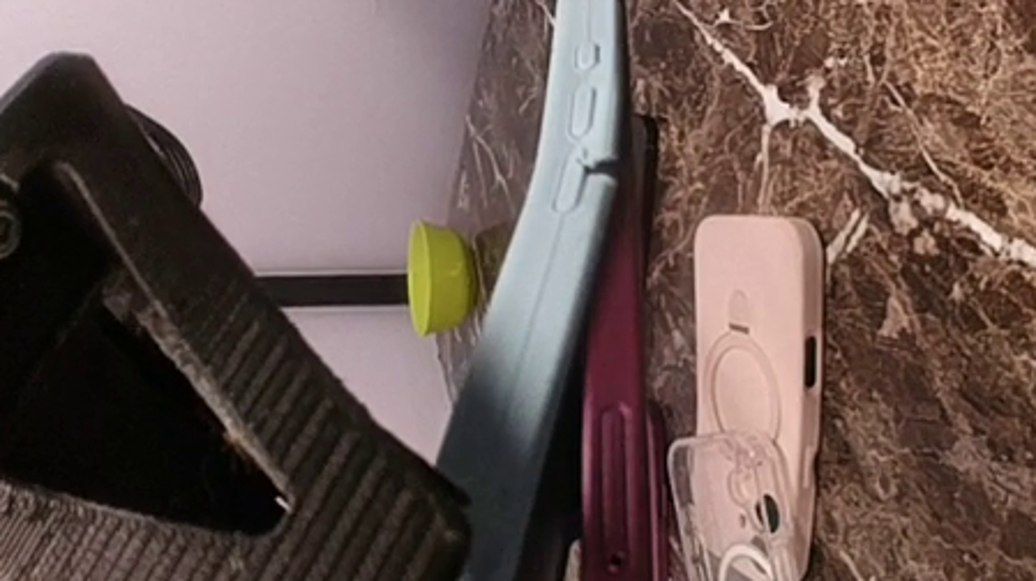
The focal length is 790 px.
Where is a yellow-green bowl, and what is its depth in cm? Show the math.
Location: (439, 268)
Opposite edges: (441, 227), (441, 330)
Span in pixels = 330 - 227 = 103 px
Actual span ≈ 9.8 cm
Depth = focal length * actual span / span in pixels = 790 * 9.8 / 103 = 75.2 cm
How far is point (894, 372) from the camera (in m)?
0.250
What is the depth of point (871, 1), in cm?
25.7
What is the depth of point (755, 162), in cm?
32.5
